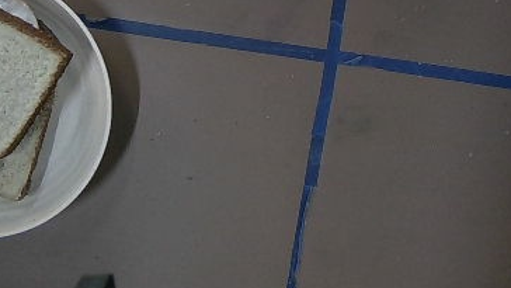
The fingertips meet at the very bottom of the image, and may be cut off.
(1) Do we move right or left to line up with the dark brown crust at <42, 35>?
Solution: Left
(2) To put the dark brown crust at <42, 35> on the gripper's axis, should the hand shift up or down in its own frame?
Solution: Up
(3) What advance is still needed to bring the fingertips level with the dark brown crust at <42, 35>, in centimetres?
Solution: 30.1 cm
